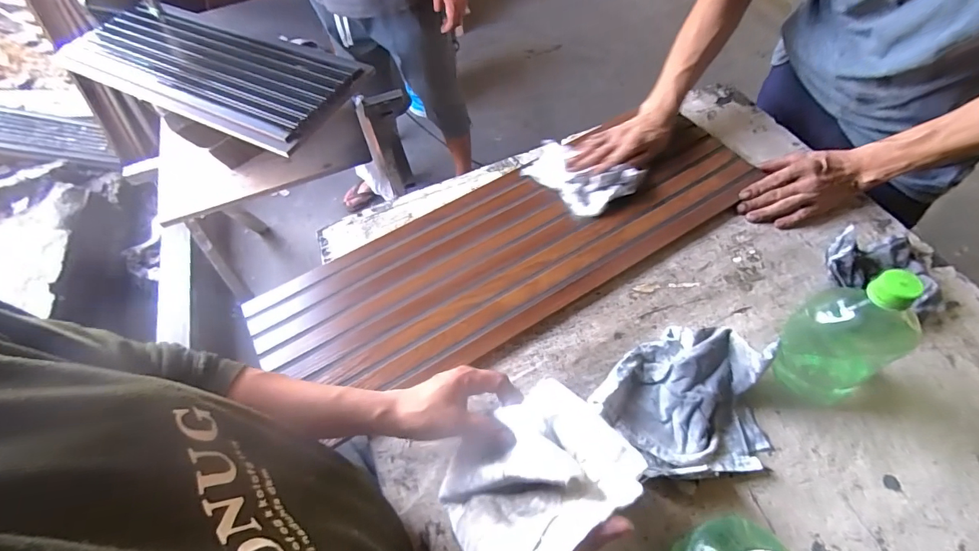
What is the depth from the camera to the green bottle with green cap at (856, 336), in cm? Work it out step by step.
Edge pixels: (780, 381), (921, 280)
True size across the view ≈ 17.7 cm
Size in the image = √((921 - 780)² + (381 - 280)²) = 173 px
Focal length ≈ 420 px
Depth = focal length × true size / size in the image = 420 × 17.7 / 173 = 43.0 cm
